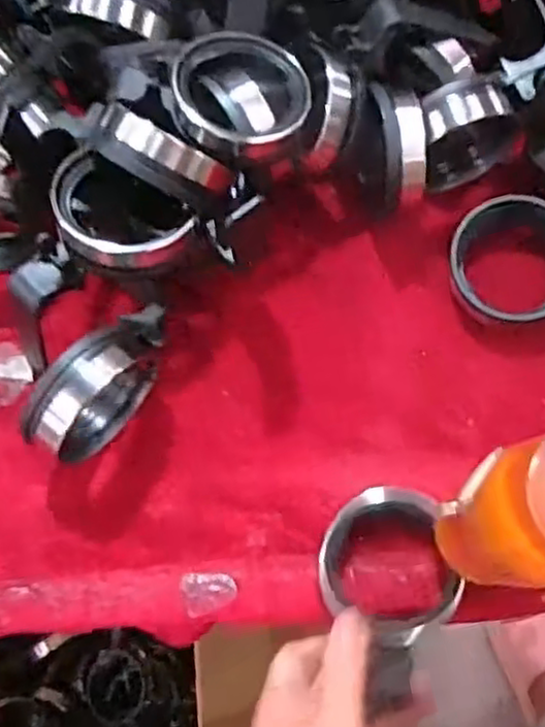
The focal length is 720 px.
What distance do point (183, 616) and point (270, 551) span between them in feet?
0.181

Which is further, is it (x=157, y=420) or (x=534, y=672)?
(x=534, y=672)

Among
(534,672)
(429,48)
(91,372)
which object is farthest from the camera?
(534,672)

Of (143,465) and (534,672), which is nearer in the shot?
(143,465)

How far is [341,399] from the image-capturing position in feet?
1.302

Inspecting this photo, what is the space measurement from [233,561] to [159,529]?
44 millimetres

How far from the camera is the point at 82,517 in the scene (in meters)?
0.390

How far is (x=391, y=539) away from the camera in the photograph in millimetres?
367

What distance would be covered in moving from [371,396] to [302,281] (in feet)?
0.263

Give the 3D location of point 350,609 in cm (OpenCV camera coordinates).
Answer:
(3.7, 11.7, 33.7)

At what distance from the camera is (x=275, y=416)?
395 mm

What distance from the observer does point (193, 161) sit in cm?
35.9

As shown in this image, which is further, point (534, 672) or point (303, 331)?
point (534, 672)

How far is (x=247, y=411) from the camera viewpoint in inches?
15.63

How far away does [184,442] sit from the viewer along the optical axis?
395 mm

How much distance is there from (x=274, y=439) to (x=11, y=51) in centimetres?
25.3

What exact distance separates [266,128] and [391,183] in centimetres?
7.1

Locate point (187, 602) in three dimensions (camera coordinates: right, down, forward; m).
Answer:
(-0.043, 0.122, 0.369)

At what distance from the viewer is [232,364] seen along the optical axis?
40.7 cm

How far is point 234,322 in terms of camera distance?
1.364ft

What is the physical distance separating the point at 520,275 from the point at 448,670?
74.4cm

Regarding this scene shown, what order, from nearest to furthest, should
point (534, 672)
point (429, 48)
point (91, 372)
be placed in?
1. point (91, 372)
2. point (429, 48)
3. point (534, 672)

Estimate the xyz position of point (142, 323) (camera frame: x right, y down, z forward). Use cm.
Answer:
(-6.7, -2.1, 38.5)
